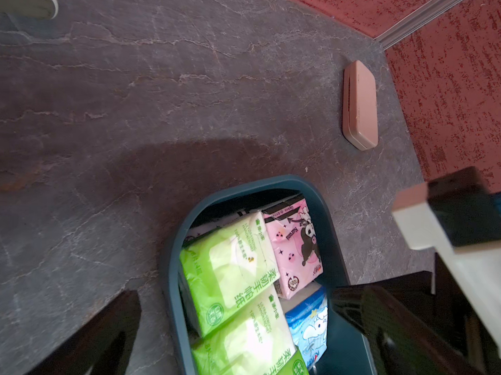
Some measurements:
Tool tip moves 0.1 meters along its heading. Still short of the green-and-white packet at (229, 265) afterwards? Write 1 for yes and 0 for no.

0

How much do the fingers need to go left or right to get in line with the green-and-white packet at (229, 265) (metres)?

left 0.015 meters

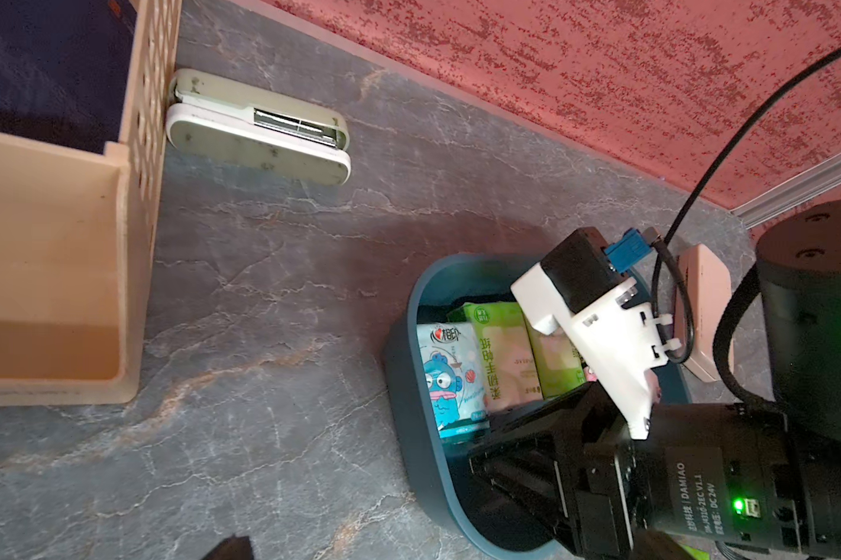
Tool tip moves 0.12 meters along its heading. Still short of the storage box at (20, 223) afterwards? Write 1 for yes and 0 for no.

0

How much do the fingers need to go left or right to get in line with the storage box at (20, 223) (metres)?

left 0.163 meters

